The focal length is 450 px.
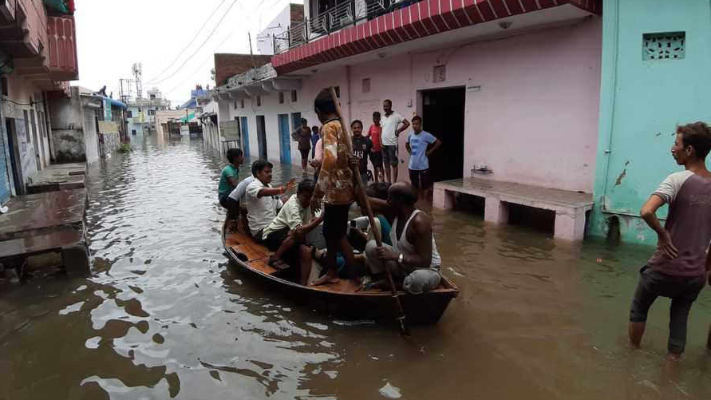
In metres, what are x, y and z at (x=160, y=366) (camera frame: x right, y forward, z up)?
(-1.63, 3.72, -1.39)

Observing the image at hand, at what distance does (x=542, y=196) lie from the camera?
7365 millimetres

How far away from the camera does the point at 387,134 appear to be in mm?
10117

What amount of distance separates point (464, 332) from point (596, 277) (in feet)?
7.14

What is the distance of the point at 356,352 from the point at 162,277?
127 inches

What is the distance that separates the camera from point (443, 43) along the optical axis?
9735mm

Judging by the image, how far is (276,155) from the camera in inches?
818

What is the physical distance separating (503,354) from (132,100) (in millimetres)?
86178

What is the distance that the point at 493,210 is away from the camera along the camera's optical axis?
780 centimetres

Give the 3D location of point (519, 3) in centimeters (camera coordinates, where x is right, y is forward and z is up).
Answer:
(250, 683, 301)

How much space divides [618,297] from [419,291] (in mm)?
2464

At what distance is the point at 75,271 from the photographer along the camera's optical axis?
5.81 metres

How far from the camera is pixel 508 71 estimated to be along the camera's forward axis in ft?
28.1

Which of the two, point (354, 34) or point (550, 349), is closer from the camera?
point (550, 349)

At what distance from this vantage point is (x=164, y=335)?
427cm

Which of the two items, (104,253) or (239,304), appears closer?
(239,304)

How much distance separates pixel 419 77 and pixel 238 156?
564 centimetres

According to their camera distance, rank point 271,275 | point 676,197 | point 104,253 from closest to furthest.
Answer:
point 676,197 → point 271,275 → point 104,253

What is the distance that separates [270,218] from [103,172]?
1502 cm

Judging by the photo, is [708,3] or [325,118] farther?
[708,3]

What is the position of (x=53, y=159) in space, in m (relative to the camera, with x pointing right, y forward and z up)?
(-12.13, 17.75, 1.63)

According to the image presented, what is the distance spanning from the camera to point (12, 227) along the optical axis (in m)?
6.69

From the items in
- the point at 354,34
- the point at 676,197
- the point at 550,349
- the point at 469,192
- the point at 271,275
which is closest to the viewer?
the point at 676,197
